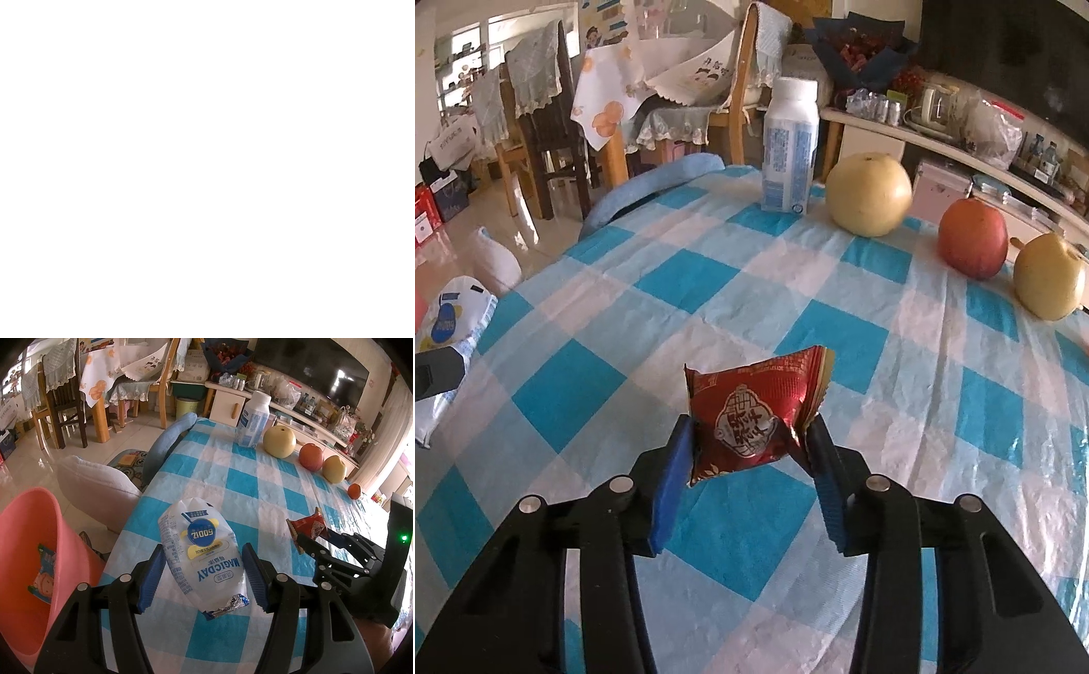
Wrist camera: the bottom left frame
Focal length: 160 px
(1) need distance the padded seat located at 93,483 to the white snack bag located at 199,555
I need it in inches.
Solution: 8.1 inches
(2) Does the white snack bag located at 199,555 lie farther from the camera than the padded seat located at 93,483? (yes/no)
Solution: no
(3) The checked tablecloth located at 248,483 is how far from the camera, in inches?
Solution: 10.2 inches
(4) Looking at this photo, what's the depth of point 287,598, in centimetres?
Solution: 5.5 centimetres
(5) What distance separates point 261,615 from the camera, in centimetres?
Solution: 13.3 centimetres
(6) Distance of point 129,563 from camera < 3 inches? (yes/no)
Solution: no
